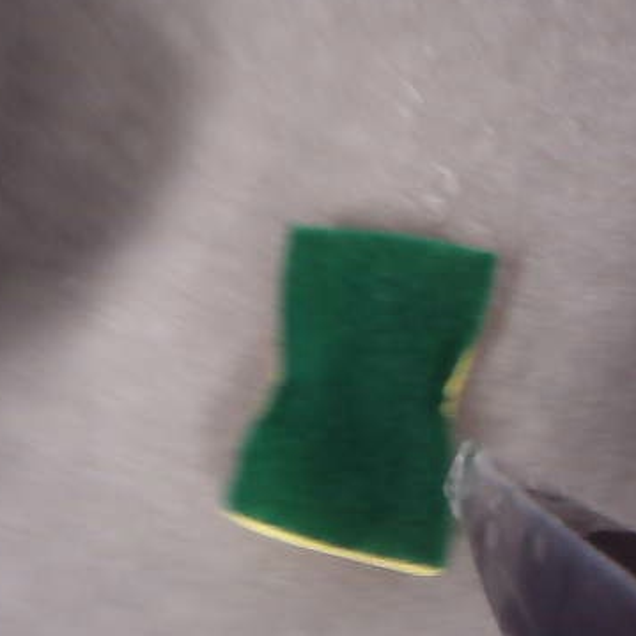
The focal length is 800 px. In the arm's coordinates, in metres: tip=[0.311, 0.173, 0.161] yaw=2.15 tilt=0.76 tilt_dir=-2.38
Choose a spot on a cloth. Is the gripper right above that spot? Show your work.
Cloth: pixel (364, 395)
Going straight down, the gripper lands at: (272, 541)
Error right in the picture ≈ 0.029 m
Error up in the picture ≈ 0.043 m
Picture right, in the arm's axes = (cos(yaw), sin(yaw)) = (cos(2.15), sin(2.15)) = (-0.547, 0.837)
Picture up, in the arm's axes = (-sin(yaw), cos(yaw)) = (-0.837, -0.547)
Move = error right · picture right + error up · picture up = 0.029 · (-0.547, 0.837) + 0.043 · (-0.837, -0.547) = (-0.052, 0.001) m
Target = tip + move = (0.311, 0.173) + (-0.052, 0.001) = (0.259, 0.174) m
Length of the move = √((-0.052)² + 0.001²) = 0.052 m
Lined up (within 0.02 m)? 0.052 ≥ 0.02, so no
